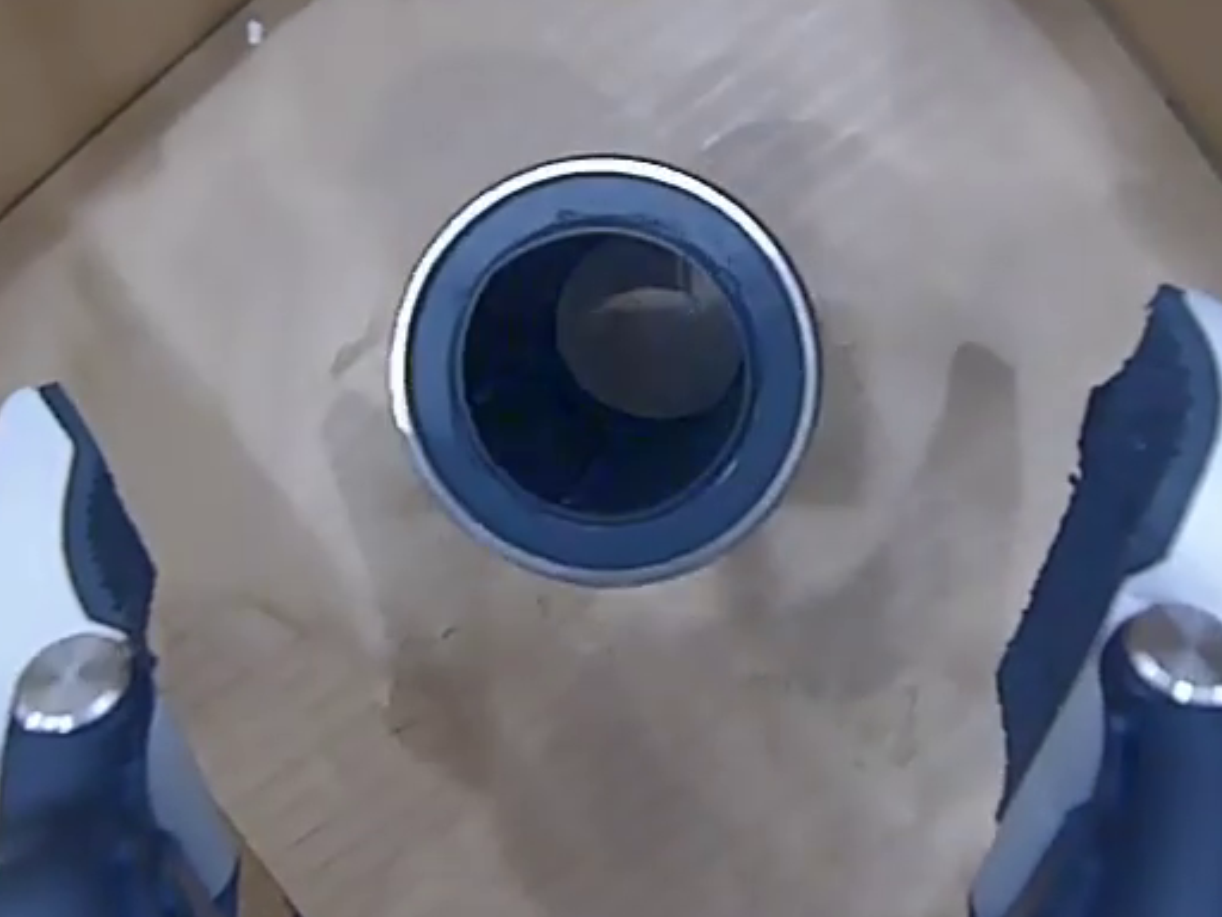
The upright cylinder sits 13.6 centimetres from the camera.
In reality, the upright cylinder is 5.1 centimetres wide.
